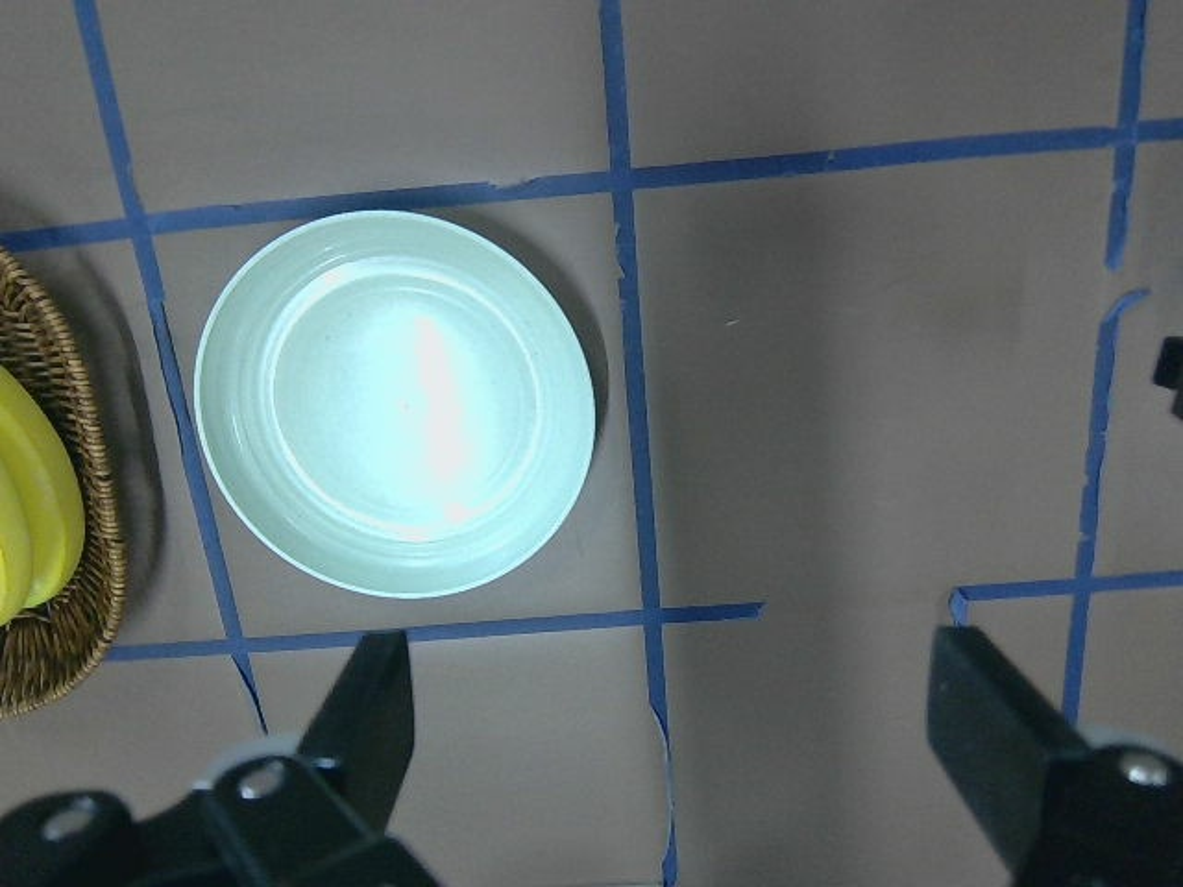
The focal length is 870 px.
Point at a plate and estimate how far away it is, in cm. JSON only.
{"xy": [396, 405], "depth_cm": 44.4}
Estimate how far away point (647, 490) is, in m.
0.46
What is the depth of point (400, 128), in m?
0.41
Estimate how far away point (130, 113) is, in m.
0.41
